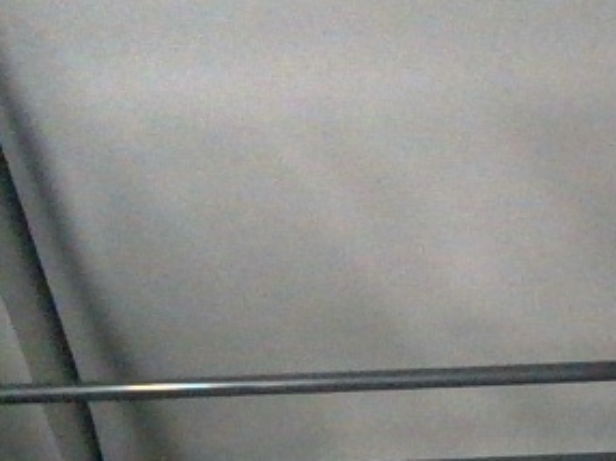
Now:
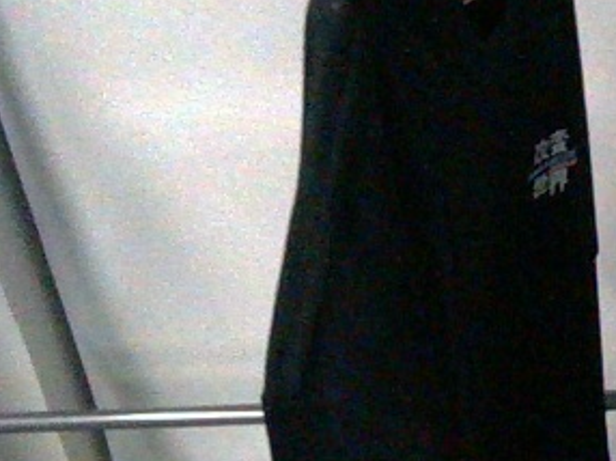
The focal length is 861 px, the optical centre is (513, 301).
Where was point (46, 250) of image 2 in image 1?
[31, 227]
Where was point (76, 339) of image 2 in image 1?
[62, 317]
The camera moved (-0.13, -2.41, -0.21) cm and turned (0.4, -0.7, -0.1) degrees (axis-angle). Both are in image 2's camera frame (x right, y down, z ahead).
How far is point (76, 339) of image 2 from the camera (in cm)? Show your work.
In image 1: (62, 317)
Lens distortion: small
Corrected for the turn = (62, 317) rotated by (-0.4, 0.7, 0.1) degrees = (75, 322)
Parallax in y = 322 − 339 = -17 px
Pixels from centre = 322 − 301 = 21 px
Depth = (focal length × move down − pixels from centre × move ahead) ÷ parallax = (861 × (-2.41) − 21 × (-0.21)) ÷ (-17) = (-2075.01 − (-4.41)) ÷ (-17) = -2070.6 ÷ (-17) = 121.8 cm
